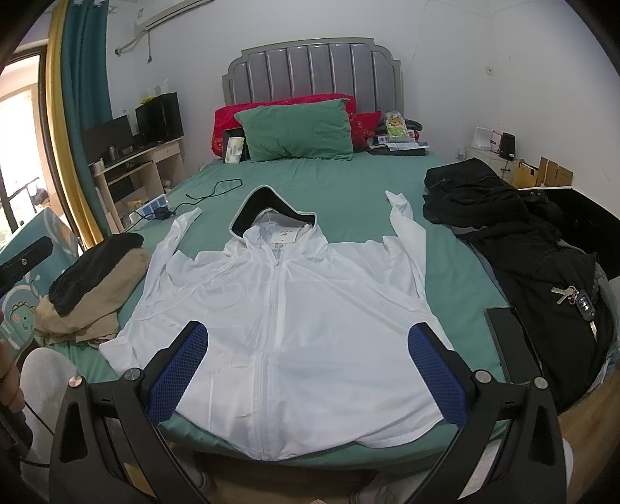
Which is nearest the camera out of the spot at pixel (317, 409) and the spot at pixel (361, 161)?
spot at pixel (317, 409)
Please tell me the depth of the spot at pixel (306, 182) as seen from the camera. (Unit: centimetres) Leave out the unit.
87.7
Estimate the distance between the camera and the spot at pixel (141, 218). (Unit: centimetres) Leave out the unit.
69.6
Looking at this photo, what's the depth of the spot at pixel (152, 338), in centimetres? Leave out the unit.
32.8
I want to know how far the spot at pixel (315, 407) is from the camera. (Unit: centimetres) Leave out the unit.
22.7
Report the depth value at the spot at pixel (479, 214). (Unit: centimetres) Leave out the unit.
44.3
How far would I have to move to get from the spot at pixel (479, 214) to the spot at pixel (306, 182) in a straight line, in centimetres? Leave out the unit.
62.0
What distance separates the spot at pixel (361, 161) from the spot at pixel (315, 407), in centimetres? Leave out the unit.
108.9
